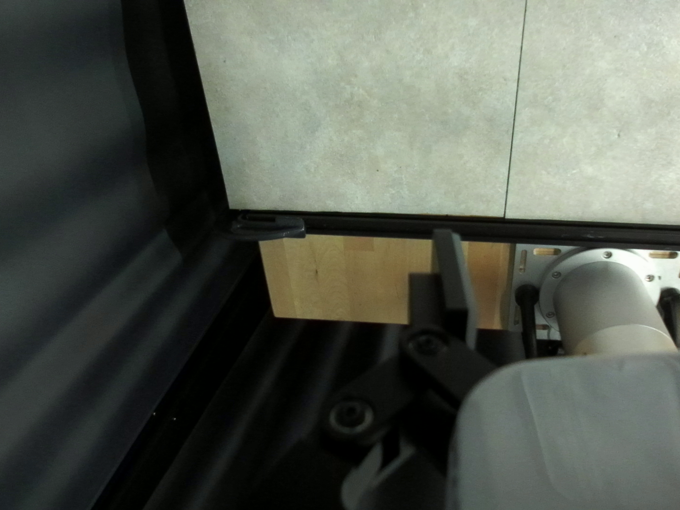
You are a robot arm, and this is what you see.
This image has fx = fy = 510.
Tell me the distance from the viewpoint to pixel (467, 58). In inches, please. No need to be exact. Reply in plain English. Pixel (467, 58) appears at a camera distance of 18 in.
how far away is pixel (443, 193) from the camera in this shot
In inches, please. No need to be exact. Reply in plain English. Along the camera's viewing axis, pixel (443, 193) is 20 in out.
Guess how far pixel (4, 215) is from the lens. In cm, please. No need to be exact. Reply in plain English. The range from the camera to pixel (4, 215) is 49 cm.
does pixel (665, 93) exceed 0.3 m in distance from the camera yes
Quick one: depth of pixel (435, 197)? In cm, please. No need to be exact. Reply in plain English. Seen from the camera, pixel (435, 197) lies at a depth of 52 cm.
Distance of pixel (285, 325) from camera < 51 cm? no
